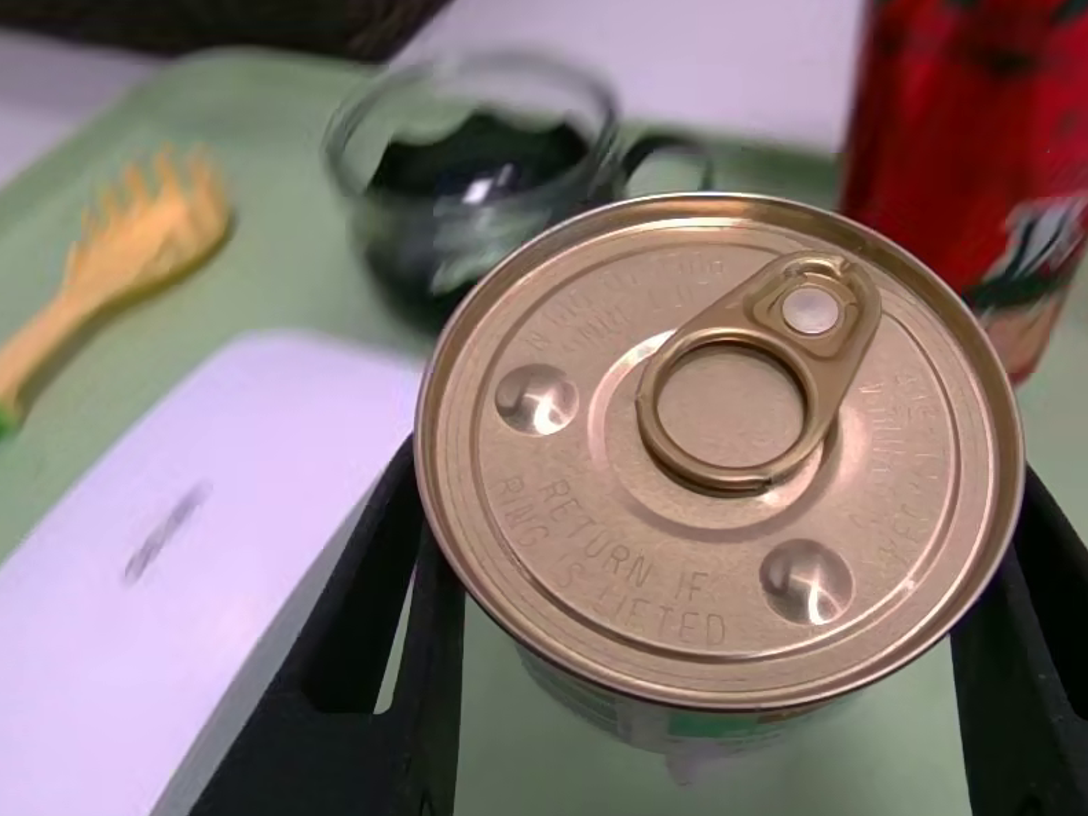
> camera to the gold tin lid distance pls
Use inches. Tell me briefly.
Roughly 3.8 inches.
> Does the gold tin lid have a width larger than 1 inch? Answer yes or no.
Yes
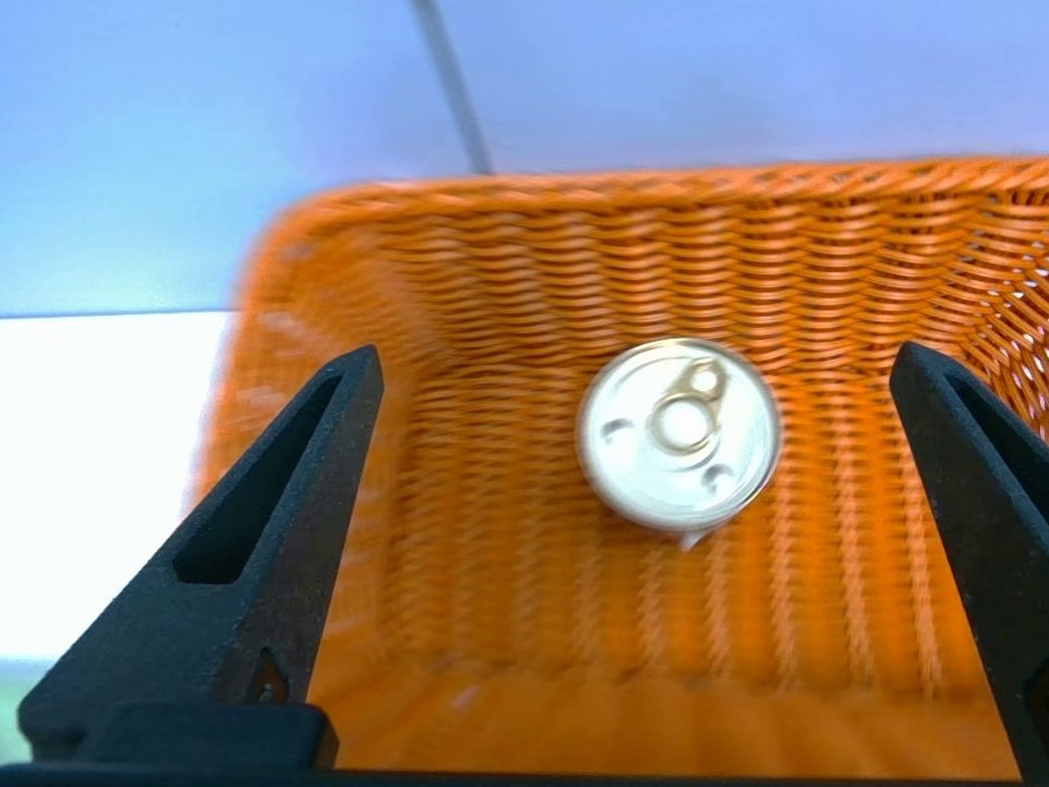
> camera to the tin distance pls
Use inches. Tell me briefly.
Roughly 9.6 inches.
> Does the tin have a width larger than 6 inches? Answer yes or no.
No
